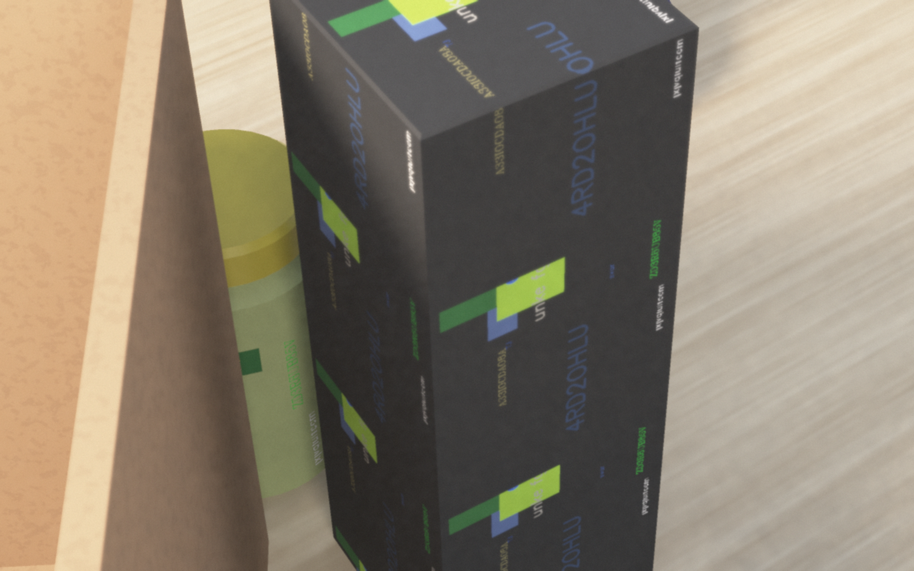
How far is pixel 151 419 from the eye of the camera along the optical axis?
34.7cm

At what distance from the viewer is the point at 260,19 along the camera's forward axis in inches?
29.75

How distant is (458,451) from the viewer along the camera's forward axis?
0.446 m

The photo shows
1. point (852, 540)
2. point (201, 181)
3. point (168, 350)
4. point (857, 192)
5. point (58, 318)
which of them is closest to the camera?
point (168, 350)

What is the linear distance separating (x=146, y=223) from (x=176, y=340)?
0.040m

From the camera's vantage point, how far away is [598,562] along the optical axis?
516mm

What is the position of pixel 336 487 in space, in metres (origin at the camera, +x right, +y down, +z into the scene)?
(-0.035, 0.060, 0.537)

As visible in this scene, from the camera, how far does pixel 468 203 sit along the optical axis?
392 millimetres

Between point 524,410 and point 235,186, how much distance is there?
0.119 meters

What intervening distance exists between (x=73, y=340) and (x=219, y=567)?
0.085 metres

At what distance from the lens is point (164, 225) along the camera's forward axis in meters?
0.376

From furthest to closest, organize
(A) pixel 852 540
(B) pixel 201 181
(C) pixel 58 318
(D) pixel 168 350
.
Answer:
(A) pixel 852 540 > (C) pixel 58 318 > (B) pixel 201 181 > (D) pixel 168 350

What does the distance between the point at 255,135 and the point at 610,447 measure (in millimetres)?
141

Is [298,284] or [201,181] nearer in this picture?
[201,181]

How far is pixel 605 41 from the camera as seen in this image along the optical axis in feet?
1.287

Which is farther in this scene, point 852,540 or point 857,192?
point 857,192

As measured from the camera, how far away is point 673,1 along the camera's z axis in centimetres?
75.7

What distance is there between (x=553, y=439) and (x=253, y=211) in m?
0.111

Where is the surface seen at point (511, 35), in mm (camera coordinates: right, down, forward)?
(12, -54, 395)

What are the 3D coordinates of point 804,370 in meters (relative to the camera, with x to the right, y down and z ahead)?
(0.116, 0.028, 0.610)

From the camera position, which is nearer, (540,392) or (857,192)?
(540,392)

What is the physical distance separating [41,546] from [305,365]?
0.098m

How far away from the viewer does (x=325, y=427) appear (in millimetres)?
522
